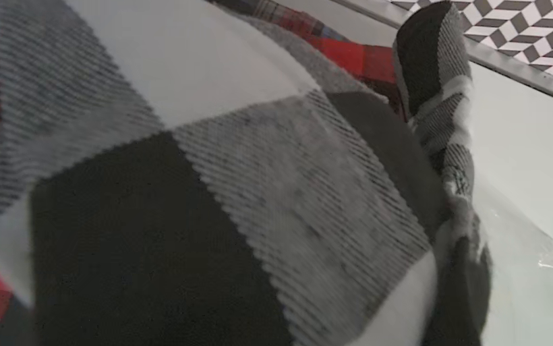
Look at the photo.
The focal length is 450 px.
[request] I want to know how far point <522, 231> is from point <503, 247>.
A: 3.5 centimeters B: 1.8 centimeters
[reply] A
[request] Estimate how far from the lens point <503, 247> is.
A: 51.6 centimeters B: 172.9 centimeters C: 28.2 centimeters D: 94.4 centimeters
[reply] A
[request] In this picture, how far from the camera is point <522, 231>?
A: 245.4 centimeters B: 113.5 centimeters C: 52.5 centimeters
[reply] C
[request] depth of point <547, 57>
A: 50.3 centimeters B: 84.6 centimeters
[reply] A
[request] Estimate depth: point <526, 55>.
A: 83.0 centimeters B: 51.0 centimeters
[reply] B
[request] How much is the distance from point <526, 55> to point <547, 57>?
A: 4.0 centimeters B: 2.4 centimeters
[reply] B
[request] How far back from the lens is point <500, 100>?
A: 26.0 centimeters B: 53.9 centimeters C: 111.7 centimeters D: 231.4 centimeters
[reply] B
